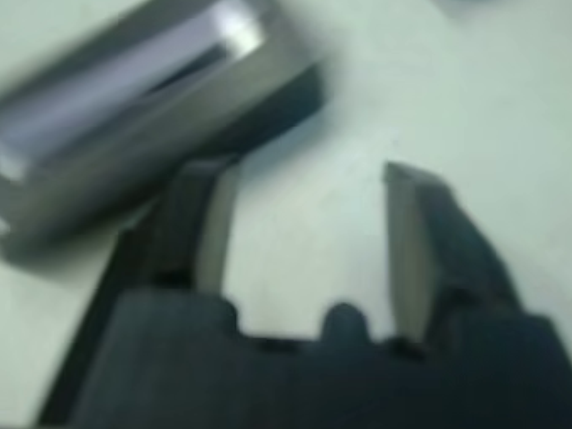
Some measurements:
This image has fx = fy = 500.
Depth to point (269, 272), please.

About 0.152 metres

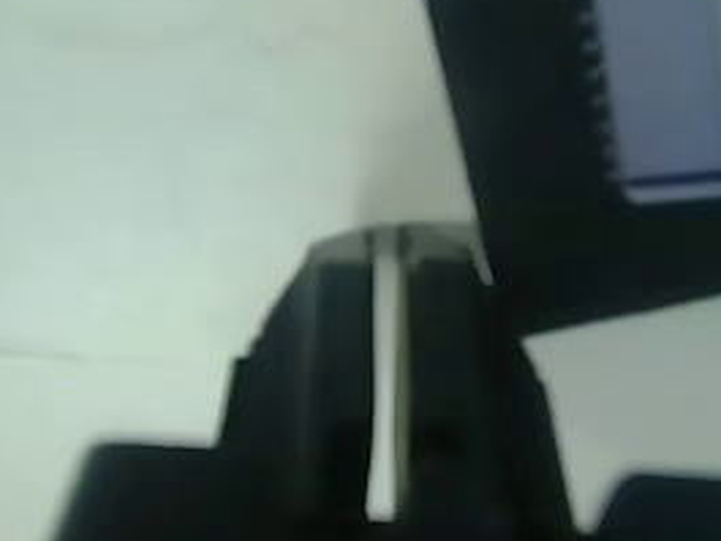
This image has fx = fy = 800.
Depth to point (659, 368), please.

About 0.125 metres

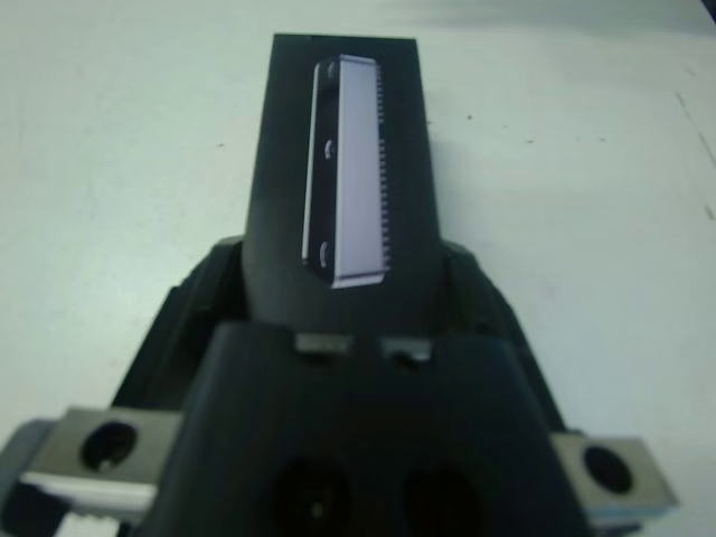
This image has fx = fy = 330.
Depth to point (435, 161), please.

About 0.157 metres

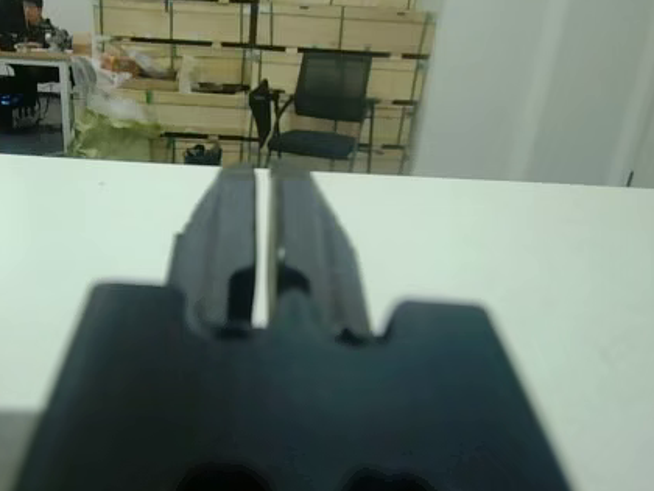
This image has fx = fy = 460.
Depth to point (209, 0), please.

About 2.994 metres

